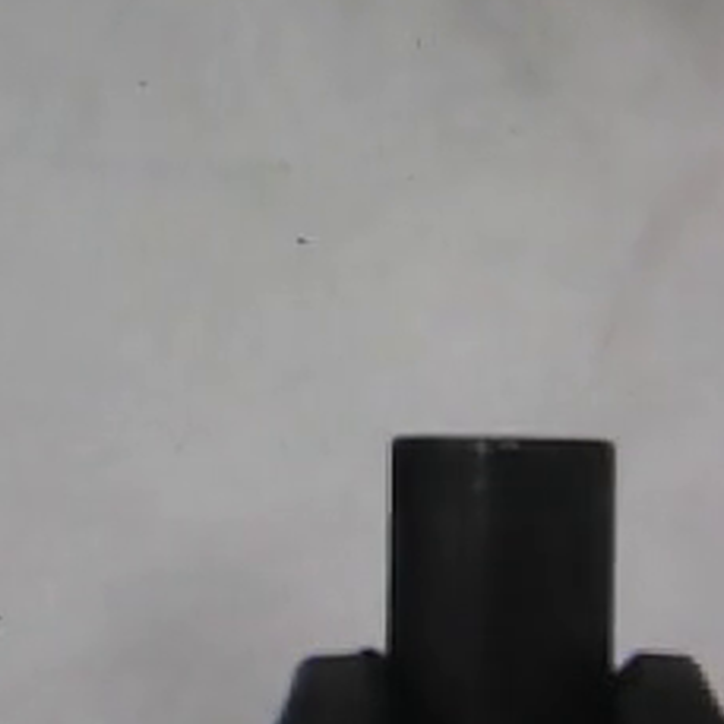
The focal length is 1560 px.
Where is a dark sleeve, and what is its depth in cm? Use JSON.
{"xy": [501, 554], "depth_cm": 11.2}
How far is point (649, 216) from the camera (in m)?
0.37
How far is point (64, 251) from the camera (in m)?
0.35
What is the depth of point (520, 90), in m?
0.37
